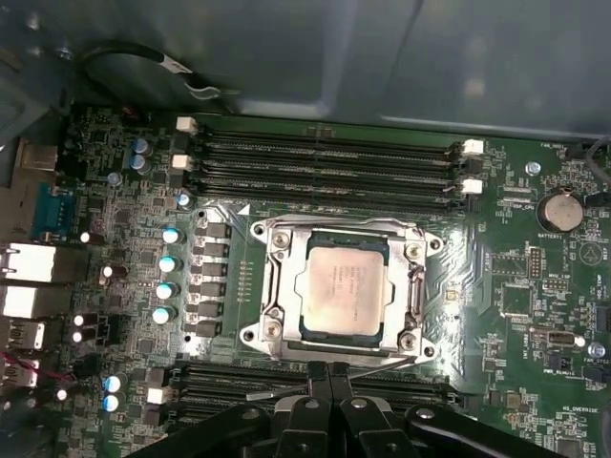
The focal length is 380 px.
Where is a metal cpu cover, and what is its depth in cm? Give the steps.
Position in the image: (340, 301)
Opposite edges: (263, 285), (423, 295)
Size in the image = sqrt((423 - 263)^2 + (295 - 285)^2) = 160 px
True size ≈ 8.2 cm
Depth = focal length * true size / size in the image = 380 * 8.2 / 160 = 19.5 cm
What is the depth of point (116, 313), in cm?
19.9
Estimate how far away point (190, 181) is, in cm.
19.3
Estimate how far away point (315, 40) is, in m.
0.145
